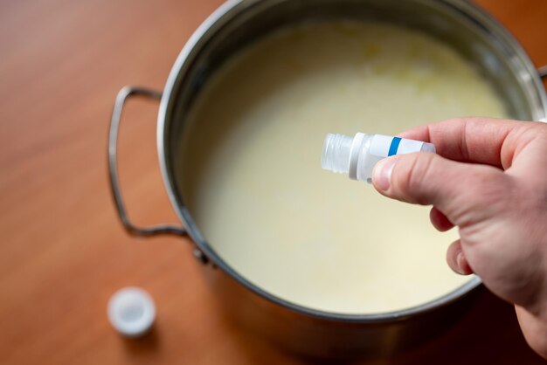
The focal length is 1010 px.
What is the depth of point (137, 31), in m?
0.68
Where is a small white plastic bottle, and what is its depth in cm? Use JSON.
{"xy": [365, 153], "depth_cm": 46.1}
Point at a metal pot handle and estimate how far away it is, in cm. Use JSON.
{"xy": [114, 165], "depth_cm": 55.9}
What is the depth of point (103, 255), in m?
0.63
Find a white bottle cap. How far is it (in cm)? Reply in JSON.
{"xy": [131, 312], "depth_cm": 61.4}
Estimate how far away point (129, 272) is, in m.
0.63
